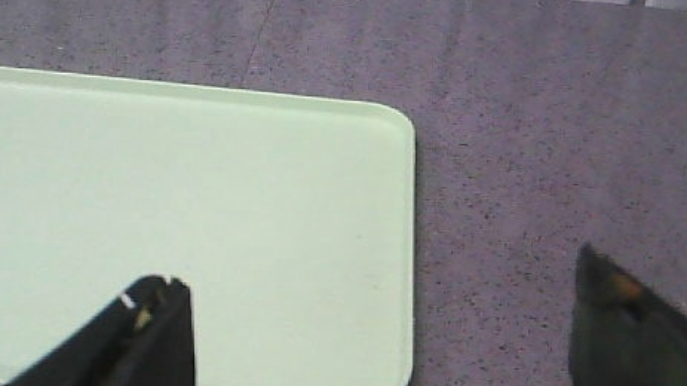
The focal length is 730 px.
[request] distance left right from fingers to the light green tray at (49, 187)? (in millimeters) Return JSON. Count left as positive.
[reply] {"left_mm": 199}
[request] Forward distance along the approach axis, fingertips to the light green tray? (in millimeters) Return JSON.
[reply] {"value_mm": 312}
